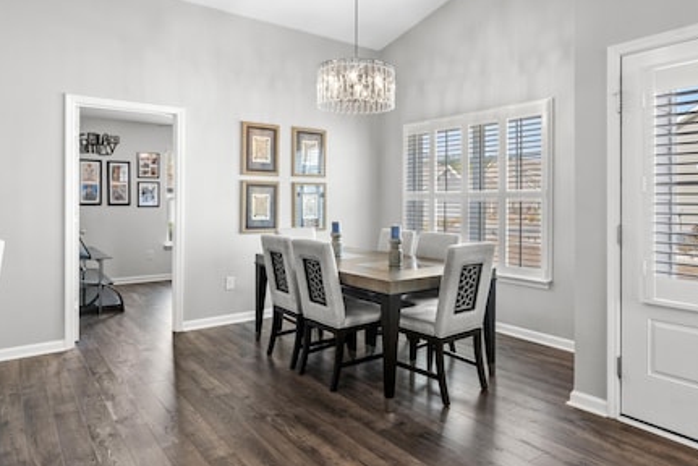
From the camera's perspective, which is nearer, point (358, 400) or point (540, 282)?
point (358, 400)

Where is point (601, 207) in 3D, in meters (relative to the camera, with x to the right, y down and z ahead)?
(1.41, -0.14, 2.89)

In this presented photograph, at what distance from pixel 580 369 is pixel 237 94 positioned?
12.5ft

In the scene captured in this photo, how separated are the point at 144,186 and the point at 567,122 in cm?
595

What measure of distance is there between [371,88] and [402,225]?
89.7 inches

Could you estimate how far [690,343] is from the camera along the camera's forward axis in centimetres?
256

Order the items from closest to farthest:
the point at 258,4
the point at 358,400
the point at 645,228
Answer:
the point at 645,228 < the point at 358,400 < the point at 258,4

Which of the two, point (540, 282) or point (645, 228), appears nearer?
point (645, 228)

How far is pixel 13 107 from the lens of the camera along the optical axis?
4.01 meters

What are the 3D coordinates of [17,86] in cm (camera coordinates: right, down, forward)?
(-248, -110, 401)

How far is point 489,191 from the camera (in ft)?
15.9

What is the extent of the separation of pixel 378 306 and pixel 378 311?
0.21 feet

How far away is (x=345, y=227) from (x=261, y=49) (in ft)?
6.88

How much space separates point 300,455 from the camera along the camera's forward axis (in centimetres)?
262

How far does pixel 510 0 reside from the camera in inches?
178

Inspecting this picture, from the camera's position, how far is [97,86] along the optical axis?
435cm

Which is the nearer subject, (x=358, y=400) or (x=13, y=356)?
(x=358, y=400)

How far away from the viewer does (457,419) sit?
2967 millimetres

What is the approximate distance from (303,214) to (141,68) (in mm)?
2098

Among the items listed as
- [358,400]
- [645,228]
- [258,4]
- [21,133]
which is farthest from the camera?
[258,4]

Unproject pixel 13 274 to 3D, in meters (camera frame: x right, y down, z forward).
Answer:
(-2.51, 0.30, 4.12)

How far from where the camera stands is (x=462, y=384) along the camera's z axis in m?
3.51

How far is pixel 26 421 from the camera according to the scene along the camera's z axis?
3033mm
